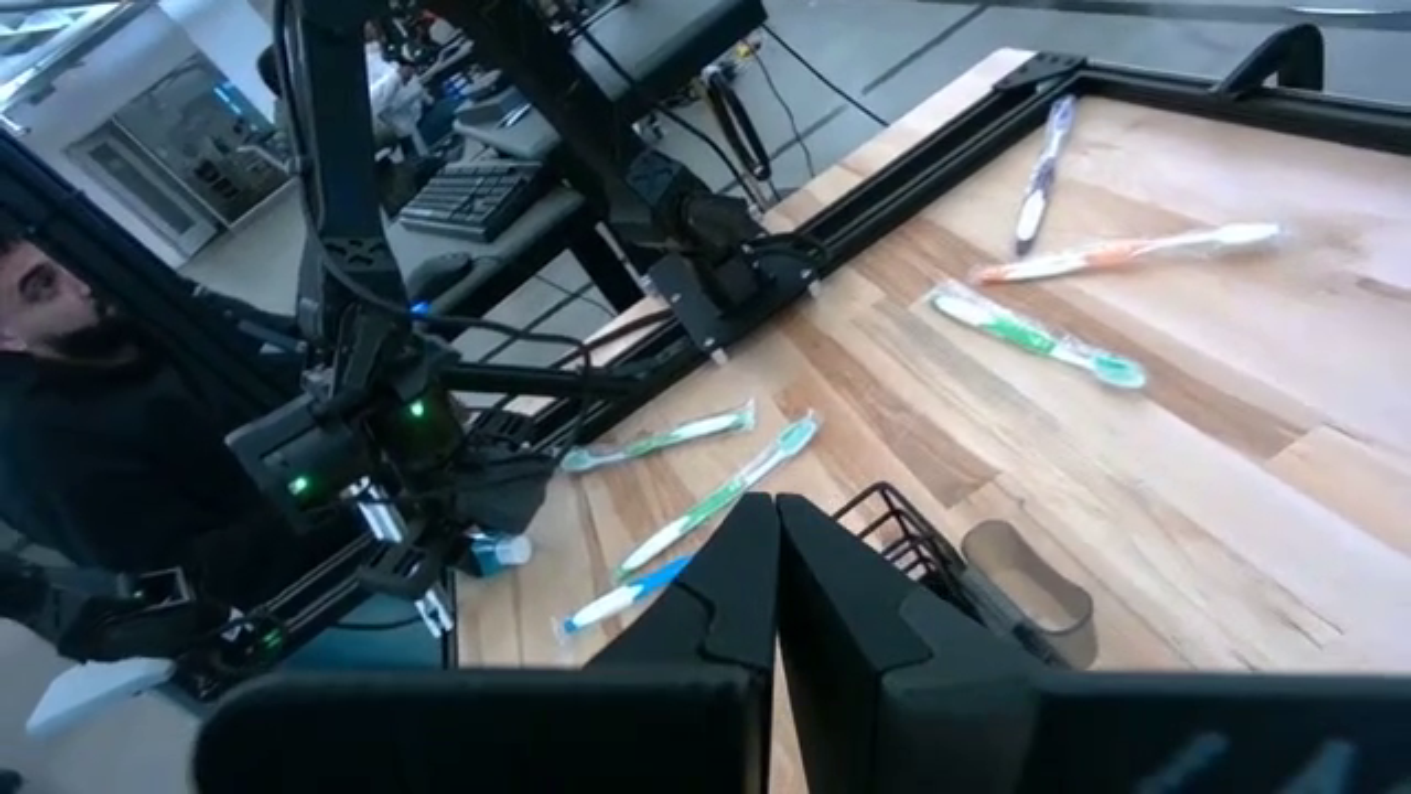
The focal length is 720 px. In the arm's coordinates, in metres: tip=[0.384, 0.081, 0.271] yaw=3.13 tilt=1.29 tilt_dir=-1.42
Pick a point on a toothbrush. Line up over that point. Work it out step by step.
Toothbrush: pixel (801, 431)
Going straight down, the gripper lands: below the picture
Offset right in the picture ≈ -0.085 m
Offset up in the picture ≈ 0.325 m
Picture right, in the arm's axes = (cos(yaw), sin(yaw)) = (cos(3.13), sin(3.13)) = (-1.000, 0.012)
Picture up, in the arm's axes = (-sin(yaw), cos(yaw)) = (-0.012, -1.000)
Move = offset right × picture right + offset up × picture up = -0.085 × (-1.000, 0.012) + 0.325 × (-0.012, -1.000) = (0.081, -0.326) m
Target = tip + move = (0.384, 0.081) + (0.081, -0.326) = (0.465, -0.245) m
Length of the move = √(0.081² + (-0.326)²) = 0.336 m
Lined up before moving (within 0.02 m)? 0.336 ≥ 0.02, so no
